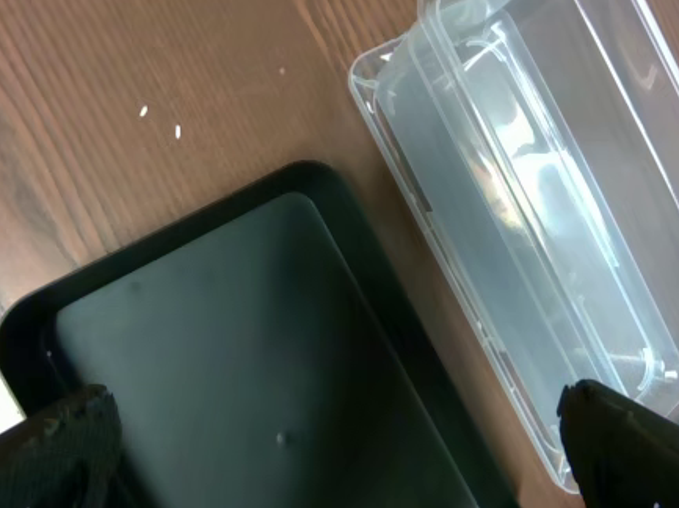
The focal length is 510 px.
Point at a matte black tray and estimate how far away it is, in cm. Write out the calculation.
Location: (240, 323)
Edges: (116, 485), (419, 323)
Apparent size = sqrt((419 - 116)**2 + (485 - 323)**2) = 344 px
Real size ~ 18.9 cm
Distance from the camera = focal length * real size / apparent size = 510 * 18.9 / 344 = 28.0 cm
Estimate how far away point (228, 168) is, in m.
0.303
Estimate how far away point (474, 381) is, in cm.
33.4
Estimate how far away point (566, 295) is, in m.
0.248
